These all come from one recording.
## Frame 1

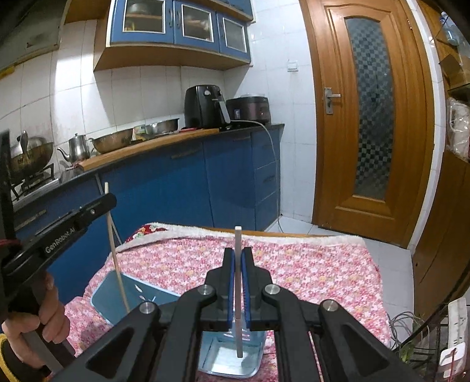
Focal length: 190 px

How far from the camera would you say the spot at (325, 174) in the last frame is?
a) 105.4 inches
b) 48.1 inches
b
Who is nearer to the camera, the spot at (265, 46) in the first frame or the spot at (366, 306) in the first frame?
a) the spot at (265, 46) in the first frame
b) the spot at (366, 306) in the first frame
b
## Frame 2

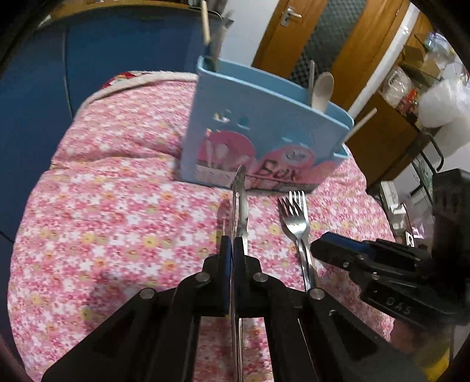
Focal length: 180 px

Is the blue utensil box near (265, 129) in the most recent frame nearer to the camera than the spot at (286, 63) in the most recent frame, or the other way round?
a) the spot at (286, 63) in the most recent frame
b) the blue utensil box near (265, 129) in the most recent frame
b
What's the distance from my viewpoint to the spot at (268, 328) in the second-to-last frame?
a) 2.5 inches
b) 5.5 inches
a
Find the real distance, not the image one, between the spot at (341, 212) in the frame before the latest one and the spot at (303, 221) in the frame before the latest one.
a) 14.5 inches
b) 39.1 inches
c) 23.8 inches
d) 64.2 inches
a
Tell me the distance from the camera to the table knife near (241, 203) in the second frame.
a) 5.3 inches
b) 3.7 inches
a
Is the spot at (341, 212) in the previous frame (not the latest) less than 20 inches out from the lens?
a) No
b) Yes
a
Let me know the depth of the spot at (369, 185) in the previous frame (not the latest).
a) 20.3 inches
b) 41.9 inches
b
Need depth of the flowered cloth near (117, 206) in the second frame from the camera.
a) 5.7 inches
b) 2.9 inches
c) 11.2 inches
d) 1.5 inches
a
